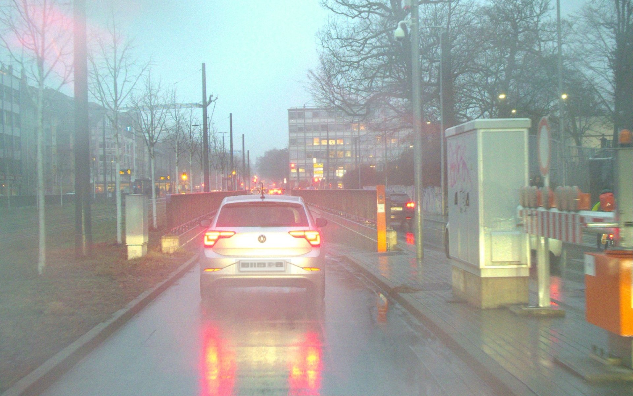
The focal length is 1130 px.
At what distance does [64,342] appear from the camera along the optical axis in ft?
34.0

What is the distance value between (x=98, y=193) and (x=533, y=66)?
1609 centimetres

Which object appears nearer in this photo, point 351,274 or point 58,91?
point 351,274

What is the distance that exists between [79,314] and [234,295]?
93.6 inches

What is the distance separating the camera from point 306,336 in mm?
14343

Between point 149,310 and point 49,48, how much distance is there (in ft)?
22.3

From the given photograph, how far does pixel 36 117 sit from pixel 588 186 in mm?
11489

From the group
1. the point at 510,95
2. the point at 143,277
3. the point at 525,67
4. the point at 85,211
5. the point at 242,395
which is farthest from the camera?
the point at 85,211

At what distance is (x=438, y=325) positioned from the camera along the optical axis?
12040 millimetres

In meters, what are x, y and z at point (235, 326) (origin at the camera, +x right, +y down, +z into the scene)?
(-1.00, 1.66, 14.30)

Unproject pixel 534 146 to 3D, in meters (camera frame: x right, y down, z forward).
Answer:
(2.48, -0.53, 12.73)

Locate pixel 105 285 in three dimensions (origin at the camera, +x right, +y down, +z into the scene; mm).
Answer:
(-3127, 1359, 16943)

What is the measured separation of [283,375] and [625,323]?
693cm

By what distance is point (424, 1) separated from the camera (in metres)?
22.4

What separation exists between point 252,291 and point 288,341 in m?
0.77

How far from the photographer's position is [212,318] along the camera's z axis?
14212 mm

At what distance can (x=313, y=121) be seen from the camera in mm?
14393

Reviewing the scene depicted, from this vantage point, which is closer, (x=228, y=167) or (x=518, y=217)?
(x=518, y=217)

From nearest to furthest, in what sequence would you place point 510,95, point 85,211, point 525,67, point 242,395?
point 525,67 → point 510,95 → point 242,395 → point 85,211

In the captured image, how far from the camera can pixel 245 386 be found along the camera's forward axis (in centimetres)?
1413

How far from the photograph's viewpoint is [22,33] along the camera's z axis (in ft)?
62.7

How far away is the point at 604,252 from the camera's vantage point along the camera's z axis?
33.2 feet
